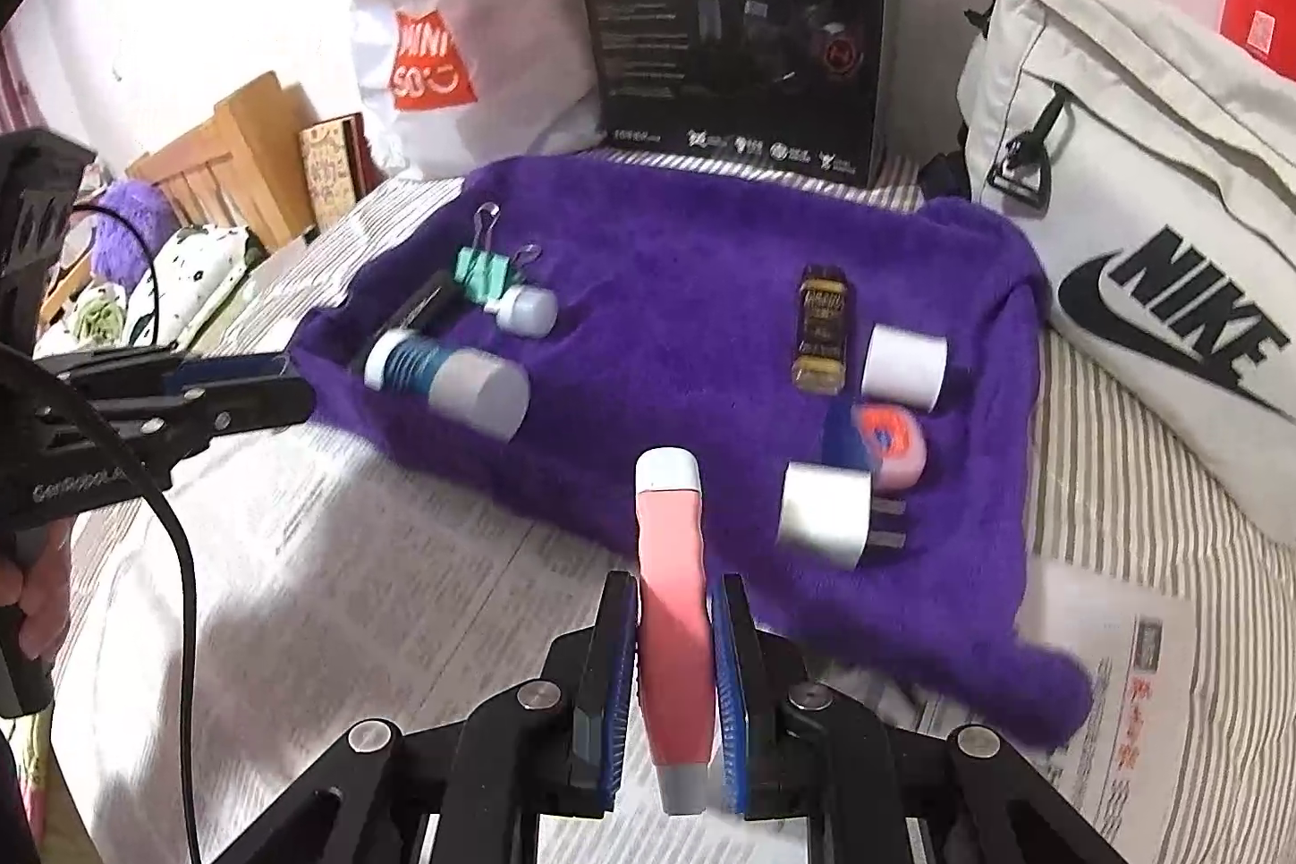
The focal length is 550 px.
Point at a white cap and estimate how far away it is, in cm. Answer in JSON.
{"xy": [665, 468], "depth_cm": 13.8}
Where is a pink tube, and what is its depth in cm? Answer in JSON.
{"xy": [675, 638], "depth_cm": 11.0}
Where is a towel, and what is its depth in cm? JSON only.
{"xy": [675, 275], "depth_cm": 28.4}
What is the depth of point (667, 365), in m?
0.246
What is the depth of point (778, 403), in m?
0.228
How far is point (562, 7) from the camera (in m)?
0.301
